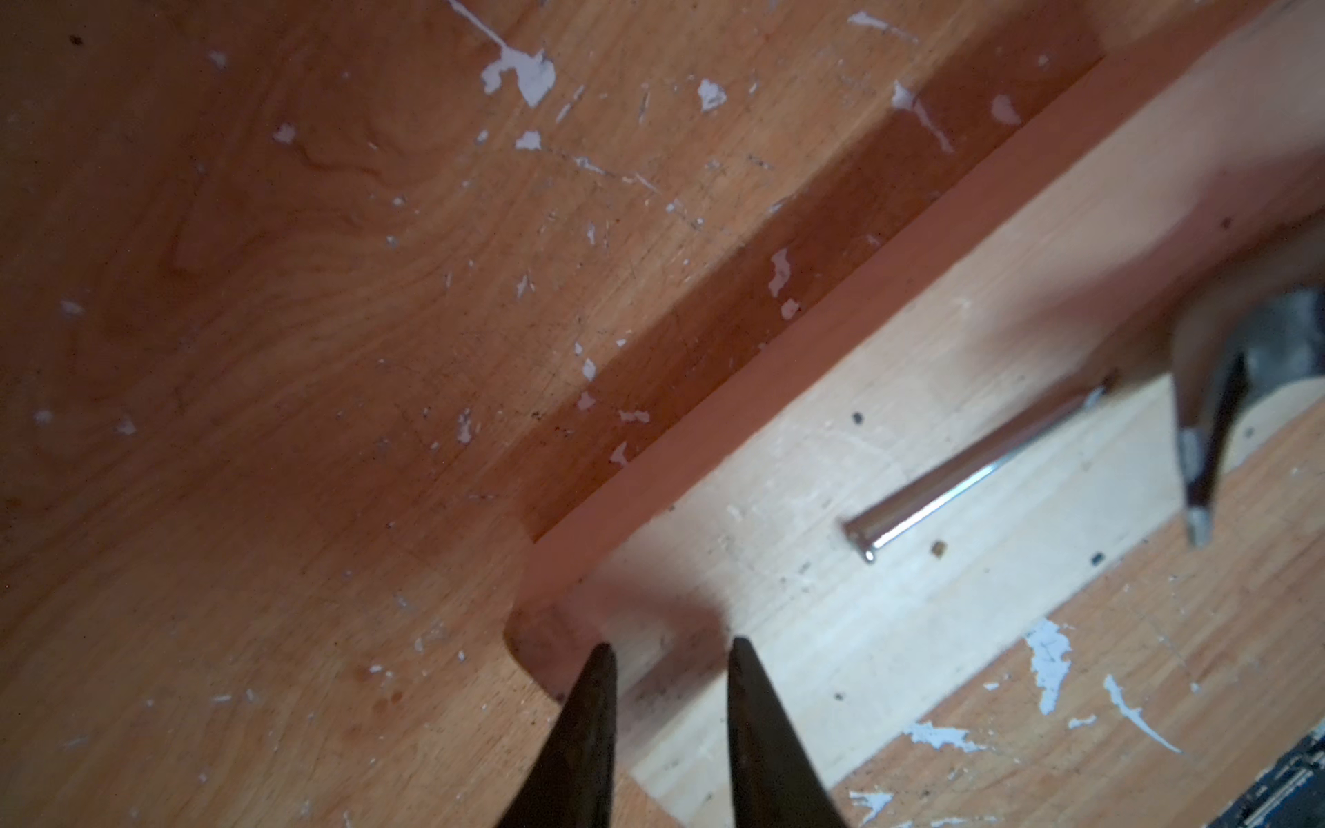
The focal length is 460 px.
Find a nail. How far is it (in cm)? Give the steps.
Location: (982, 466)
Endpoints: (855, 545), (1073, 390)
Apparent size = √((1073 − 855)² + (545 − 390)²) = 267 px
True size ≈ 5.4 cm
Distance = focal length × true size / apparent size = 460 × 5.4 / 267 = 9.3 cm
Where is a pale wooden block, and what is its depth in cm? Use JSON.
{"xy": [898, 646], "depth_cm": 10.2}
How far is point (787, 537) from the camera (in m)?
0.094
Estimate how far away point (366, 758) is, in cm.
13.8
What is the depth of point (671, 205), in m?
0.118
